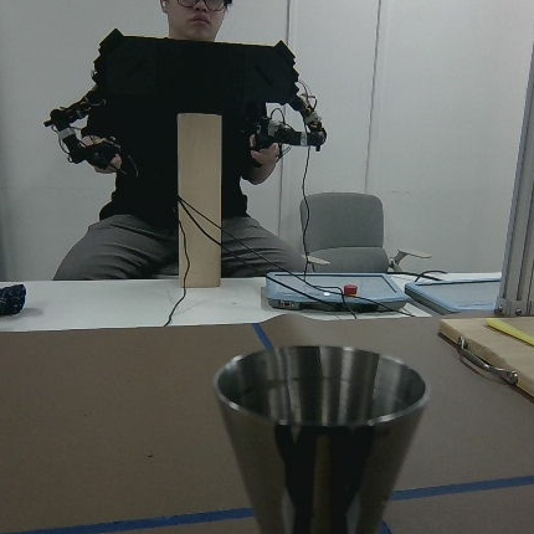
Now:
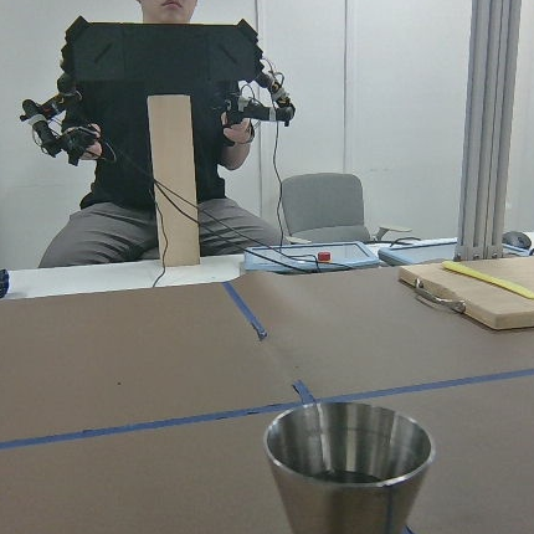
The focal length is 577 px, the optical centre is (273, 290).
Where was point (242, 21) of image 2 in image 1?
[280, 43]
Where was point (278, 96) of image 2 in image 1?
[310, 119]
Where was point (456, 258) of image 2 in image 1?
[497, 312]
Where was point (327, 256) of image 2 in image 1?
[353, 289]
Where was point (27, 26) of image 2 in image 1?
[57, 28]
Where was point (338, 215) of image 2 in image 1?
[357, 236]
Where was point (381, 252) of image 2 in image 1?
[409, 288]
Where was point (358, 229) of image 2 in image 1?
[376, 251]
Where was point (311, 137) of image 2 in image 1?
[334, 155]
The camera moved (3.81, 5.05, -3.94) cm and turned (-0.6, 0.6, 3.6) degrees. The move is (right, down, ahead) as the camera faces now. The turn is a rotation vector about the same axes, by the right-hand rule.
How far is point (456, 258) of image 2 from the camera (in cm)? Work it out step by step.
Match in image 1: (497, 312)
Lens distortion: small
Corrected for the turn = (497, 312) rotated by (0.6, -0.6, -3.6) degrees = (491, 292)
Shift in x = 491 − 456 = 35 px
Pixels from centre = 491 − 273 = 218 px
Depth = (focal length × move right − pixels from centre × move ahead) ÷ shift = (577 × 3.81 − 218 × (-3.94)) ÷ 35 = (2198.37 − (-858.92)) ÷ 35 = 3057.29 ÷ 35 = 87.4 cm
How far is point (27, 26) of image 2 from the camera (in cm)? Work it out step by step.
Match in image 1: (57, 28)
Lens distortion: small
Corrected for the turn = (57, 28) rotated by (0.6, -0.6, -3.6) degrees = (33, 34)
Shift in y = 34 − 26 = 8 px, too small to triangulate
Depth ≈ 228.9 cm
